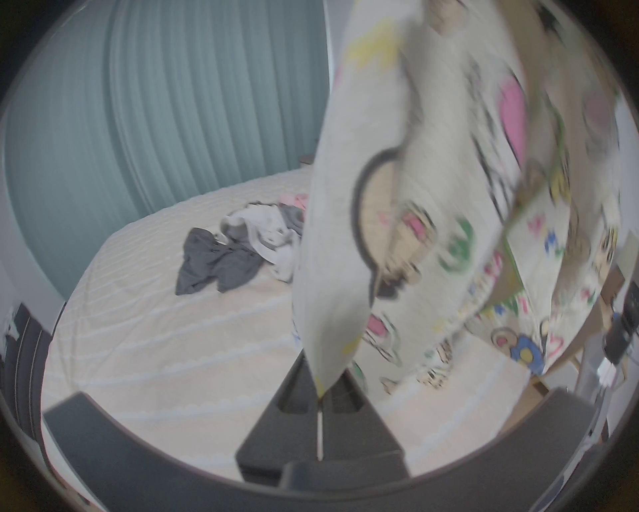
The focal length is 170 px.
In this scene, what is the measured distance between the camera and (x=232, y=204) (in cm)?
73.5

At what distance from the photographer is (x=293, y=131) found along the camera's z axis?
130.2cm

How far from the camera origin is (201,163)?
102.9 centimetres

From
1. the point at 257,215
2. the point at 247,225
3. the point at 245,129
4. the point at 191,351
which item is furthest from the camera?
the point at 245,129

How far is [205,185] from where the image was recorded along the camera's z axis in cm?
112.7

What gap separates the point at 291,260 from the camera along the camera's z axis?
1.107ft

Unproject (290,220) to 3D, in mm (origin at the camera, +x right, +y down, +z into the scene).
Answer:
(-68, -85, 405)

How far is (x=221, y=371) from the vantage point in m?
0.21

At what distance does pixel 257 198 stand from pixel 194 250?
18.84 inches

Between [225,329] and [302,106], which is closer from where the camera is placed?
[225,329]

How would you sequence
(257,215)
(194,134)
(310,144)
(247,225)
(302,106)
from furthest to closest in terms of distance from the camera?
1. (310,144)
2. (302,106)
3. (194,134)
4. (257,215)
5. (247,225)

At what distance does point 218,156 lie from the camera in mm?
1071

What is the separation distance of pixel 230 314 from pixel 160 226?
769 mm

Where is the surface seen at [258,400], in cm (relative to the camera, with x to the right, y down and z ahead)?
(-8.4, 20.0, 18.8)

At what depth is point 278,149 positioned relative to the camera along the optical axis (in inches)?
50.45

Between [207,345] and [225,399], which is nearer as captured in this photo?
[225,399]

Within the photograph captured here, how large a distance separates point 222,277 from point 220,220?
0.38m

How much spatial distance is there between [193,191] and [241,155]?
467 mm

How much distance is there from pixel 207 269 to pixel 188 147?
1197mm

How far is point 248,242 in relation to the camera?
1.259 ft

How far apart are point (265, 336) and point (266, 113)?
149.6cm

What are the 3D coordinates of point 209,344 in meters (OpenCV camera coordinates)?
(-0.190, 0.154, 0.249)

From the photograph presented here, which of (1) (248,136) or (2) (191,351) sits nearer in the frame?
(2) (191,351)
